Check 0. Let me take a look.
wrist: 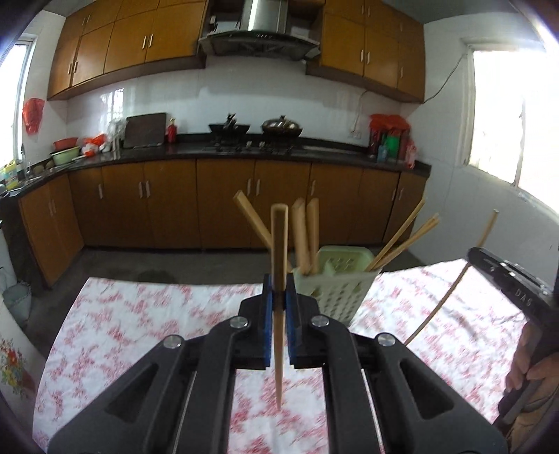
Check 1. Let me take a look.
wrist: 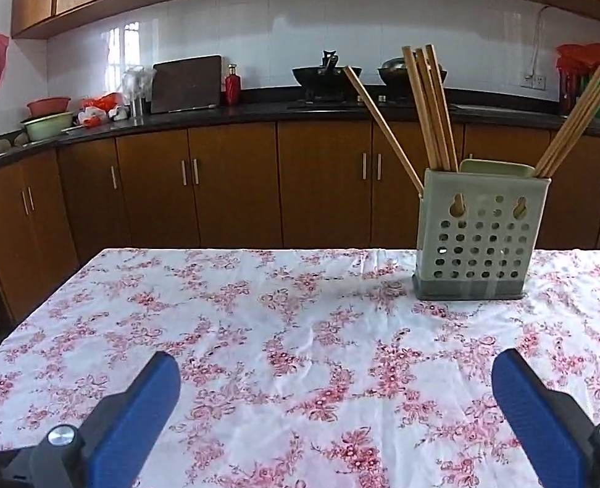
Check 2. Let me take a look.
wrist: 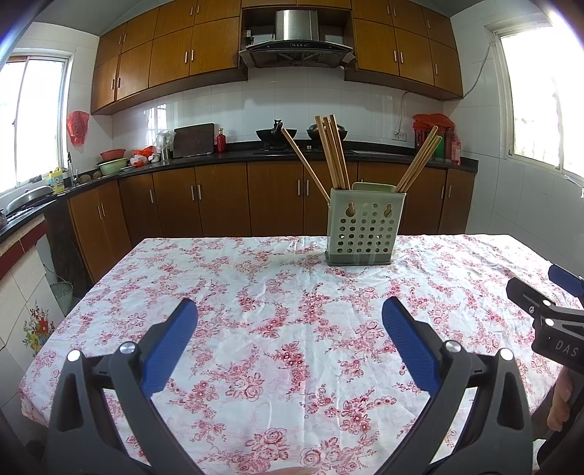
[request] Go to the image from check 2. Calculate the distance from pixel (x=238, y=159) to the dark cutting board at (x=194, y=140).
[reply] Roughly 0.76 m
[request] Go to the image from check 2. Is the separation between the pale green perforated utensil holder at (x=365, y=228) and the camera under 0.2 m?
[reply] Nope
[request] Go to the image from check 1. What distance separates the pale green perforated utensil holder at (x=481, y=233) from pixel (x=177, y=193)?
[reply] Roughly 1.48 m
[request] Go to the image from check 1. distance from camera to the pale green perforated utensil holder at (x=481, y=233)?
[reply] Roughly 0.36 m
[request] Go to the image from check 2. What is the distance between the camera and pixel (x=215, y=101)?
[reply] Roughly 1.74 m
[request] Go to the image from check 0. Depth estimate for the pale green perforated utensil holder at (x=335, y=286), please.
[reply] Roughly 0.30 m
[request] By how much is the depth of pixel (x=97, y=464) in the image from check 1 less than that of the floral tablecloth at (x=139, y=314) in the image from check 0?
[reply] 0.26 m
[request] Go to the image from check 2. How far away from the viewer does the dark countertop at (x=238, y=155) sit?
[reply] Roughly 1.54 m
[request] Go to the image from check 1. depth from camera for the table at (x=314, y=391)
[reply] Roughly 0.28 m
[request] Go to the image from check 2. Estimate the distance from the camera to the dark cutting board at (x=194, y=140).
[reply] Roughly 1.81 m
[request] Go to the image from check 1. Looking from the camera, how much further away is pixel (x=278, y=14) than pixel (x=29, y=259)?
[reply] Roughly 0.35 m
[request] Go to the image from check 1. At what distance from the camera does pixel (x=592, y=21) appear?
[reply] Roughly 1.51 m
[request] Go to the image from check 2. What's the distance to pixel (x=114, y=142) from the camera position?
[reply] Roughly 1.81 m
